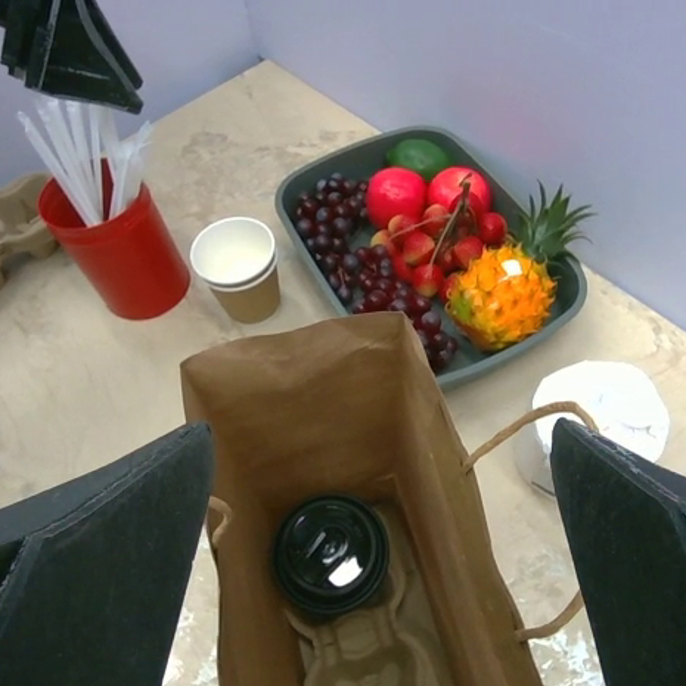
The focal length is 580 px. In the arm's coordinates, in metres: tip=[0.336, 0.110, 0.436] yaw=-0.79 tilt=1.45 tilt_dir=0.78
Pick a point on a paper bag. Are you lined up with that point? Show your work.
Paper bag: at (326, 406)
Spot straight below the gripper: (397, 638)
Offset right in the image ≈ -0.040 m
Offset up in the image ≈ 0.106 m
Image right, in the arm's axes = (cos(yaw), sin(yaw)) = (cos(-0.79), sin(-0.79)) = (0.704, -0.710)
Image up, in the arm's axes = (-sin(yaw), cos(yaw)) = (0.710, 0.704)
Move = offset right × image right + offset up × image up = -0.040 × (0.704, -0.710) + 0.106 × (0.710, 0.704) = (0.047, 0.103) m
Target = tip + move = (0.336, 0.110) + (0.047, 0.103) = (0.383, 0.213) m
Length of the move = √(0.047² + 0.103²) = 0.113 m
Lined up (within 0.02 m)? 0.113 ≥ 0.02, so no
